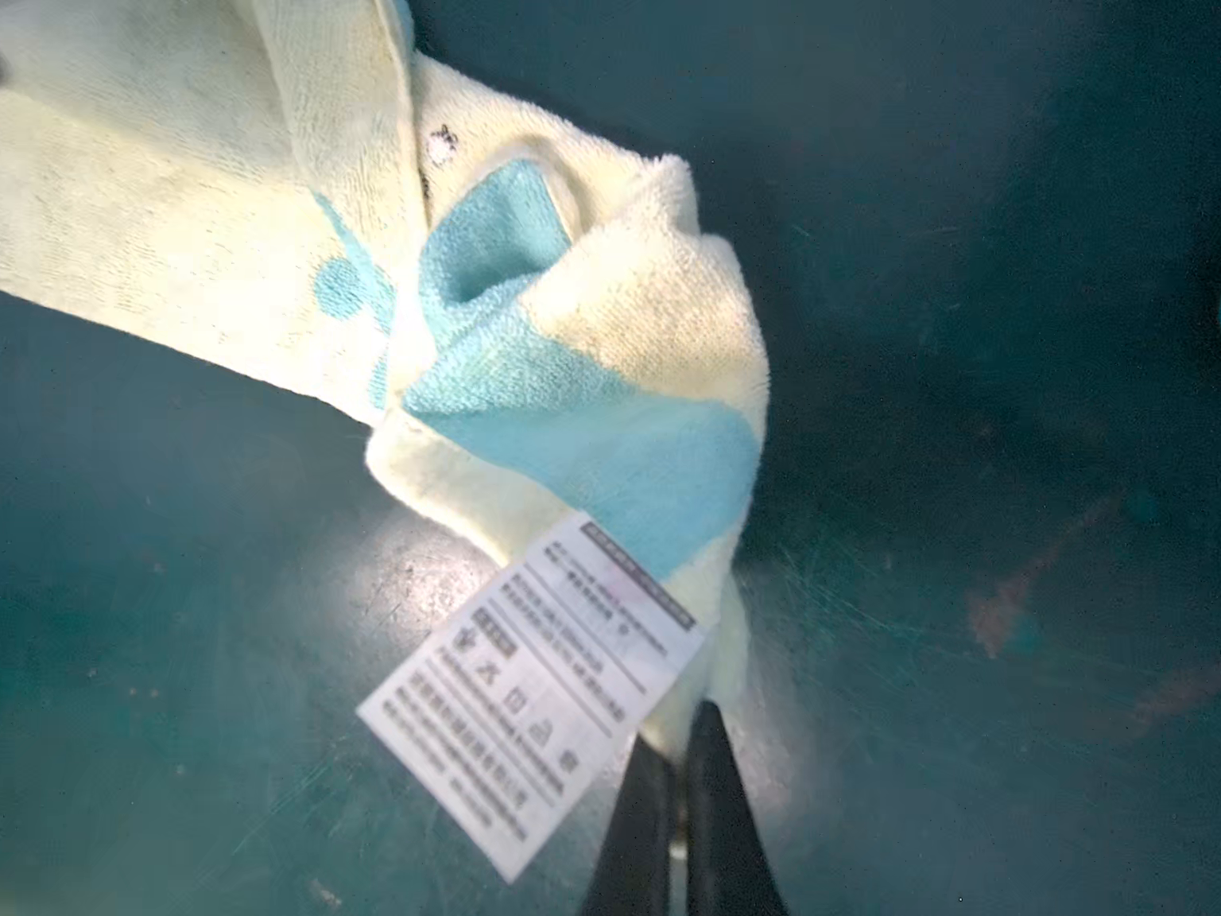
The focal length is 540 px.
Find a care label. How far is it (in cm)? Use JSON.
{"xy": [526, 690], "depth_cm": 7.3}
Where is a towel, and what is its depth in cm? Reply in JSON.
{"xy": [224, 176], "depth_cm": 18.1}
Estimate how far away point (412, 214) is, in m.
0.164
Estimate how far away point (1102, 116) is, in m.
0.143
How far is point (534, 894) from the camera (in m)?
0.189
